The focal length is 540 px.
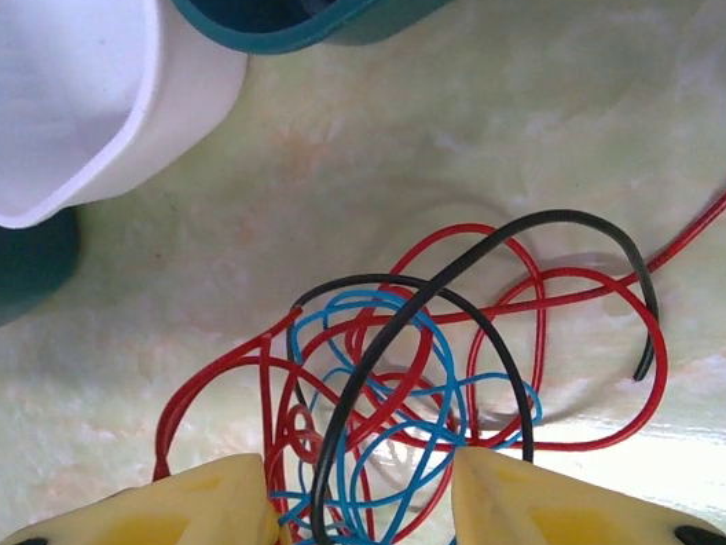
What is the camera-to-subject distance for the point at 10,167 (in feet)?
0.867

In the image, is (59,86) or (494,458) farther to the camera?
(59,86)

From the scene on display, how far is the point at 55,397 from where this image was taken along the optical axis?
1.215ft

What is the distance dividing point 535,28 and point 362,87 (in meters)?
0.068

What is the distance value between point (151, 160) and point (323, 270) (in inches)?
3.54

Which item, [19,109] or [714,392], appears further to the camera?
[19,109]

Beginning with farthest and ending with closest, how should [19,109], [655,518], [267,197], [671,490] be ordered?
1. [19,109]
2. [267,197]
3. [671,490]
4. [655,518]

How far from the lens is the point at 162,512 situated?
0.071 metres

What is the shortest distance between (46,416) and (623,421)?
1.241 feet

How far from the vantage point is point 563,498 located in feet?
0.237

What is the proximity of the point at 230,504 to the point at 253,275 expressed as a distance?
0.194 meters

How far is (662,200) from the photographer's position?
17.3 centimetres

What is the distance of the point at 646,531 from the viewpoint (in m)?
0.064

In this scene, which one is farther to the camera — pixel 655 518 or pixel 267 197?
pixel 267 197

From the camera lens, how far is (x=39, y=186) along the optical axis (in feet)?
0.866

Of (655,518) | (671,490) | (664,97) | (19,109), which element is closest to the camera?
(655,518)

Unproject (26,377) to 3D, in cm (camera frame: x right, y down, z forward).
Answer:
(-24.6, 7.7, 38.3)

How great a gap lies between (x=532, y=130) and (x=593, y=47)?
0.102 feet

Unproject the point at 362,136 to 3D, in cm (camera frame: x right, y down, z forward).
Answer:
(0.0, -5.5, 21.8)

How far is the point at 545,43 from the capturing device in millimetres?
179

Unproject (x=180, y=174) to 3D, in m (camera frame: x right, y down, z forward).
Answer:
(-0.093, -0.050, 0.270)

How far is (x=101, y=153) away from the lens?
7.77 inches

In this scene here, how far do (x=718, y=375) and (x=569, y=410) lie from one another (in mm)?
50
